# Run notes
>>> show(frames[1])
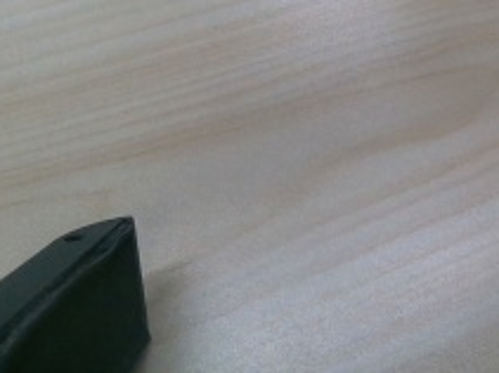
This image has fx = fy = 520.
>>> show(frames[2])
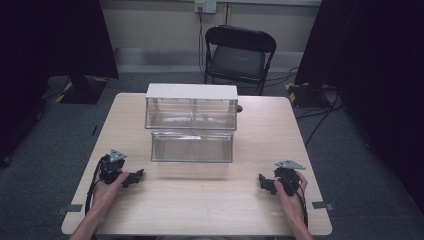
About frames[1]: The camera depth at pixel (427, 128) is 0.11m.
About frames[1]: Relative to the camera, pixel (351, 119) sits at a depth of 0.12m.
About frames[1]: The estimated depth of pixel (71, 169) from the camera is 0.12m.
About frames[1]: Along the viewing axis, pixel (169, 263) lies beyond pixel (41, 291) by 0.04m.
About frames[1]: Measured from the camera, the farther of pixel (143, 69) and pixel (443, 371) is pixel (143, 69).
